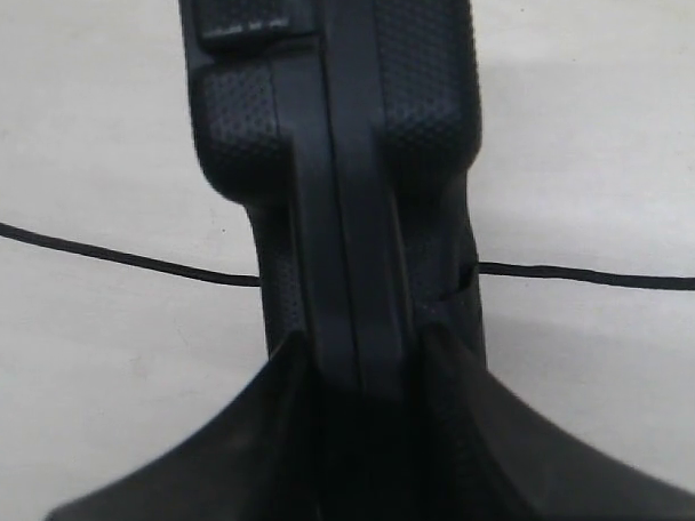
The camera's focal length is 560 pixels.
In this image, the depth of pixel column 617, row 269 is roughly 290 mm.
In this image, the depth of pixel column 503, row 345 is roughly 302 mm.
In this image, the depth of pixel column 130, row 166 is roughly 336 mm.
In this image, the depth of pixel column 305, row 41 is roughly 102 mm.
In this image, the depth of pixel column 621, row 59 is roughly 284 mm.
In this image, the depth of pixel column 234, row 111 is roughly 104 mm.
